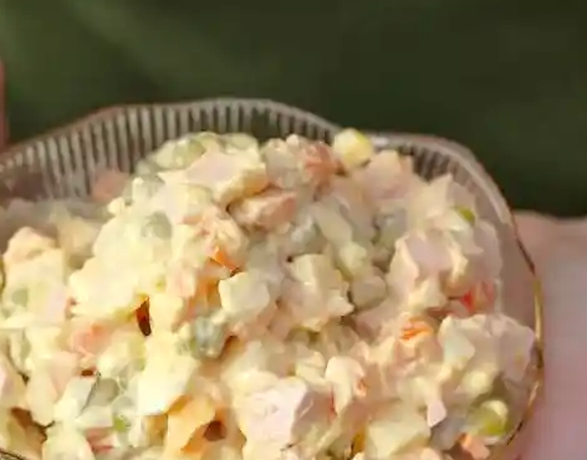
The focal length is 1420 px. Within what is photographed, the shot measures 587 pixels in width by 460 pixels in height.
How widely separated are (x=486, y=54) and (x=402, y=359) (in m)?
0.20

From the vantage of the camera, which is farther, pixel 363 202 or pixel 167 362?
pixel 363 202

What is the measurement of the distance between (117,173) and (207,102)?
5 centimetres

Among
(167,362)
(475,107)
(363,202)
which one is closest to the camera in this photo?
(167,362)

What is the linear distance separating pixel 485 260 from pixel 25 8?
0.84 feet

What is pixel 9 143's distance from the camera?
0.63 metres

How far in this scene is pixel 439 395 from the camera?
1.50ft

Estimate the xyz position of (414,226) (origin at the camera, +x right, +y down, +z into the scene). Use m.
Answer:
(0.04, 0.00, 0.52)

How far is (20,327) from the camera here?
47 centimetres

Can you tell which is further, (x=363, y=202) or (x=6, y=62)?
(x=6, y=62)

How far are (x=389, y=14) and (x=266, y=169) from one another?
0.51ft

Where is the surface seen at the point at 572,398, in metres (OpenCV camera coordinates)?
(0.10, 0.06, 0.51)

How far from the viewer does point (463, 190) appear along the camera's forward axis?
0.55 m

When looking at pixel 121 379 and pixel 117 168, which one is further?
pixel 117 168

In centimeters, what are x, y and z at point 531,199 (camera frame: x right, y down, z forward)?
(11, -1, 67)

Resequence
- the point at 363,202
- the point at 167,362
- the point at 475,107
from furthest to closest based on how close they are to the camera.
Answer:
the point at 475,107, the point at 363,202, the point at 167,362

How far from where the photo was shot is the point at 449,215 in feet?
1.68

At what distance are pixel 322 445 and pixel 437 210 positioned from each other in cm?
12

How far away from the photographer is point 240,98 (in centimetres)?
60

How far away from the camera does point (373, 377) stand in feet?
1.50

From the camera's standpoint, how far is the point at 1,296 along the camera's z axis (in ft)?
1.62

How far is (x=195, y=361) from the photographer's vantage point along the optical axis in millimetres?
444

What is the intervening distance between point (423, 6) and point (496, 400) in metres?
0.21
